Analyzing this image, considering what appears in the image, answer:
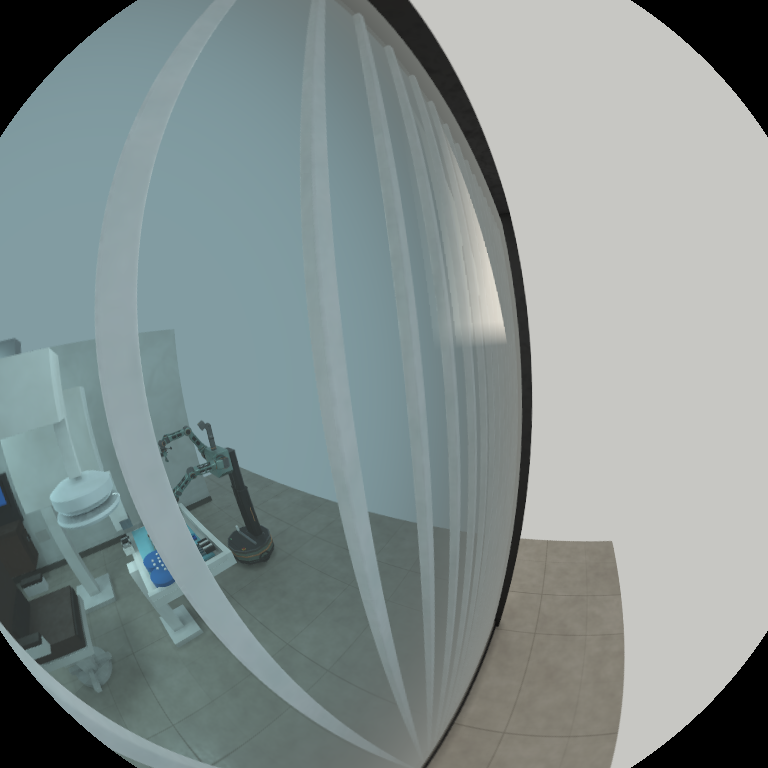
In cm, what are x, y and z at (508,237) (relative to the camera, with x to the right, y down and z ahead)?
(59.7, -70.2, 109.7)

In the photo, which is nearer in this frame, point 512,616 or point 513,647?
point 513,647

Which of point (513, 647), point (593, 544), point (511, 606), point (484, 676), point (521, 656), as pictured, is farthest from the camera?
point (593, 544)

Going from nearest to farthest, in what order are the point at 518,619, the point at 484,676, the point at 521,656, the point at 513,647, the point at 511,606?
the point at 484,676 → the point at 521,656 → the point at 513,647 → the point at 518,619 → the point at 511,606

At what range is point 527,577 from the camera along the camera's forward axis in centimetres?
192.4

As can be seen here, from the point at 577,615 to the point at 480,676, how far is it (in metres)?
0.965

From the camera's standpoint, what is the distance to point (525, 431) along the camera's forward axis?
1.233 meters

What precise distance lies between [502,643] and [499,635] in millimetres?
87

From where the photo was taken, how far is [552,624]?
130.7cm

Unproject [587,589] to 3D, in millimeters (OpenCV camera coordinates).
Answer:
(1844, 1862, 1499)

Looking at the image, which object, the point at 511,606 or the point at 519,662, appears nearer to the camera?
the point at 519,662

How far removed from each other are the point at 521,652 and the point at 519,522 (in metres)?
1.244

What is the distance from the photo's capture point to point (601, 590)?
141.0cm

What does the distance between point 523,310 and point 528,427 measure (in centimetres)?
56.8

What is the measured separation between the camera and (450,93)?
0.371 metres

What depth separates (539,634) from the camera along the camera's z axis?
1.262 m

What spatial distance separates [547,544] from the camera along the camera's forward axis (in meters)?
2.278

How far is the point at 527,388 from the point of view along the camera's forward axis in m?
1.197

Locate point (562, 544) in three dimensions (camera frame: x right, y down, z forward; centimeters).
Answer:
(194.5, 174.8, 219.5)

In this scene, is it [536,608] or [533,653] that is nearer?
[533,653]

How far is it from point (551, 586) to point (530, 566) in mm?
352

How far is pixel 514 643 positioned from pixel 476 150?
9.478 ft

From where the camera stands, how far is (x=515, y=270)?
1.119 metres
